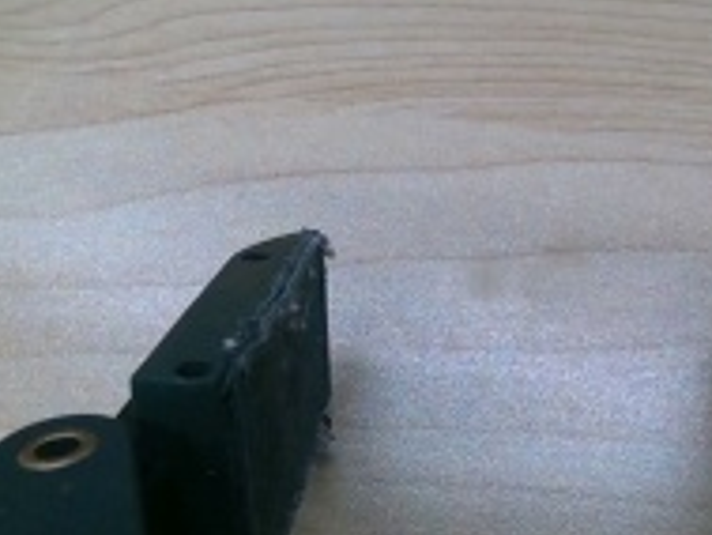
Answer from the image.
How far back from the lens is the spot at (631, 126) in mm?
126 mm.
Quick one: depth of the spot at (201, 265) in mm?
122 mm.
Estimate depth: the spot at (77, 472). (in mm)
64 mm.
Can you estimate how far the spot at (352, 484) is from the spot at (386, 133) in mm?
55 mm.
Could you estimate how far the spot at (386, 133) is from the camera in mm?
130 mm.
